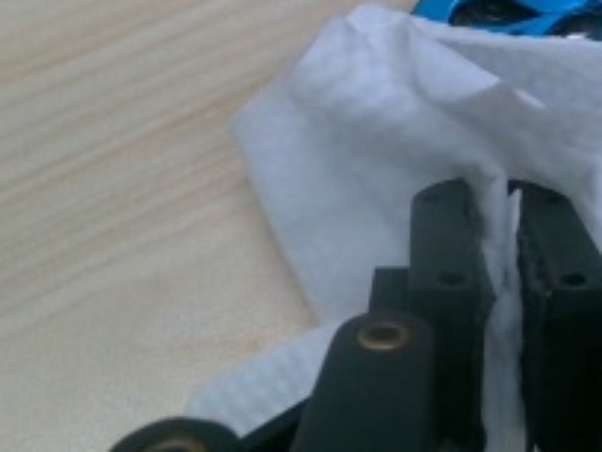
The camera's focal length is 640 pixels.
1. what depth is the spot at pixel [550, 223] at
Report lengths in centimeters.
I'd estimate 8.4 centimeters.
2. distance the spot at pixel [550, 223] and the spot at pixel [42, 93]
Report lengths in centimeters.
11.9 centimeters
3. How far does the spot at pixel [149, 217] sit from the spot at pixel [7, 81]? Report lengths in centimeters.
roughly 4.8 centimeters
4. Estimate depth: the spot at pixel [556, 252]. Report lengths in centimeters.
Around 7.7 centimeters.
5. how far away is the spot at pixel [149, 217] from the camera in this shot
Report lengths in centimeters.
Maybe 14.3 centimeters.
